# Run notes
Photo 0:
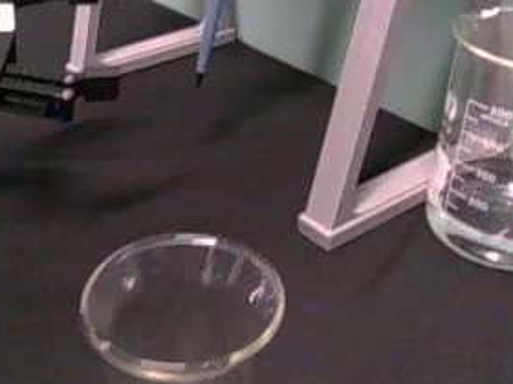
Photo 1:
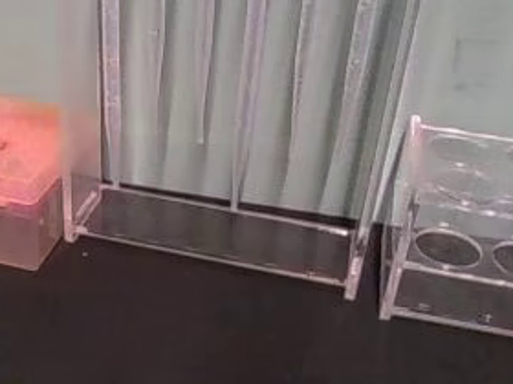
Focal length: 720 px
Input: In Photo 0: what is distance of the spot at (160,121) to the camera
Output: 0.535 m
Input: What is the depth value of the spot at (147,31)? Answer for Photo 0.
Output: 0.694 m
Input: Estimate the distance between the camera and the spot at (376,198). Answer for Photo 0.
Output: 0.435 m
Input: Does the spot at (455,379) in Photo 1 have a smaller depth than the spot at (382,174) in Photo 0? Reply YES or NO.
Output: YES
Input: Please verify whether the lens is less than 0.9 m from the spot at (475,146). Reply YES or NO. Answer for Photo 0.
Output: YES
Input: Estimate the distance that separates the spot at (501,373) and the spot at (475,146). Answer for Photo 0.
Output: 0.111 m
